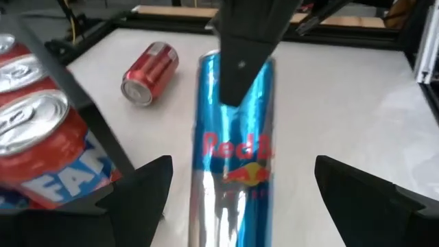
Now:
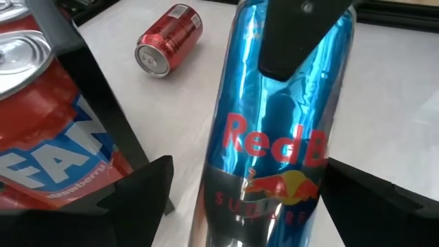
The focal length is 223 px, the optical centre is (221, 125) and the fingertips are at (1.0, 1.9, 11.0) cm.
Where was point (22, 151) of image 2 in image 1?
[52, 173]
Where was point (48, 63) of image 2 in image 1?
[67, 113]
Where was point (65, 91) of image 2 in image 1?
[78, 130]
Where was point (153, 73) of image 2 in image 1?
[138, 103]
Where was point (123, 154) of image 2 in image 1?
[119, 170]
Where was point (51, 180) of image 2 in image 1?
[69, 194]
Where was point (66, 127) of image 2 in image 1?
[79, 154]
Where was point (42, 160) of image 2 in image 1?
[64, 179]
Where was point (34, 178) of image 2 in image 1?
[58, 193]
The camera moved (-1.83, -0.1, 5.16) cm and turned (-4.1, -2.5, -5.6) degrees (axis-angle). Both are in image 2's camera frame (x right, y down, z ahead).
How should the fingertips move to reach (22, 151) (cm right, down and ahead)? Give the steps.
In image 1: (52, 173)
Lens distortion: small
Corrected for the turn = (52, 173) rotated by (4.1, 2.5, 5.6) degrees = (65, 140)
Parallax in x = 65 - 22 = 43 px
Pixels from centre = 65 - 221 = -156 px
Depth = (focal length · move right - pixels from centre · move ahead) / parallax = (223 · (-1.83) - (-156) · 5.16) / 43 = (-408.09 - (-804.96)) / 43 = 396.87 / 43 = 9.2 cm
Right of the camera ≈ -8.4 cm
Down from the camera ≈ 1.1 cm
Offset = (right, down, depth) - fingertips = (-8.4, 1.1, 9.2) - (1.0, 1.9, 11.0) = (-9.4, -0.8, -1.8) cm
Between the fingers? no
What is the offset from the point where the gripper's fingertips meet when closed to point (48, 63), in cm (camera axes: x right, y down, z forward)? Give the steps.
In image 1: (67, 113)
Lens distortion: small
Corrected for the turn = (67, 113) rotated by (4.1, 2.5, 5.6) degrees = (82, 83)
Parallax in x = 82 - 48 = 34 px
Pixels from centre = 82 - 221 = -139 px
Depth = (focal length · move right - pixels from centre · move ahead) / parallax = (223 · (-1.83) - (-139) · 5.16) / 34 = (-408.09 - (-717.24)) / 34 = 309.15 / 34 = 9.1 cm
Right of the camera ≈ -7.2 cm
Down from the camera ≈ -2.6 cm
Offset = (right, down, depth) - fingertips = (-7.2, -2.6, 9.1) - (1.0, 1.9, 11.0) = (-8.2, -4.5, -1.9) cm
Between the fingers? no
